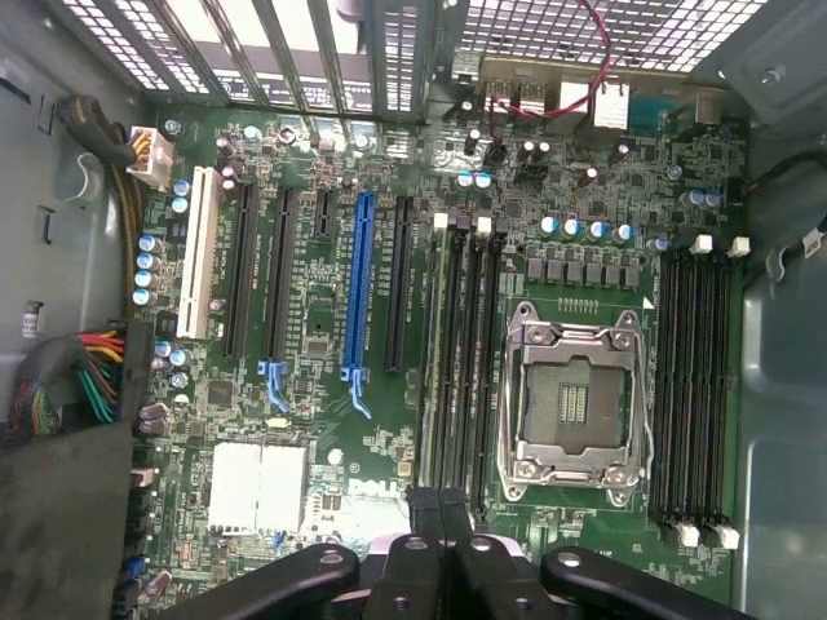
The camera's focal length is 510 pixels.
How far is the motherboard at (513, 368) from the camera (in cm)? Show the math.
Actual size ~ 30.2 cm
Edge pixels: (154, 360), (736, 374)
Apparent size = sqrt((736 - 154)**2 + (374 - 360)**2) = 582 px
Depth = focal length * actual size / apparent size = 510 * 30.2 / 582 = 26.5 cm
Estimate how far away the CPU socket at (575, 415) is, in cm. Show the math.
Actual size ~ 8.2 cm
Edge pixels: (572, 486), (580, 326)
Apparent size = sqrt((580 - 572)**2 + (486 - 326)**2) = 160 px
Depth = focal length * actual size / apparent size = 510 * 8.2 / 160 = 26.1 cm
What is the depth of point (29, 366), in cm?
19.3
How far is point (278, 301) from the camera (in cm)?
25.5
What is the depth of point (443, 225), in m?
0.251
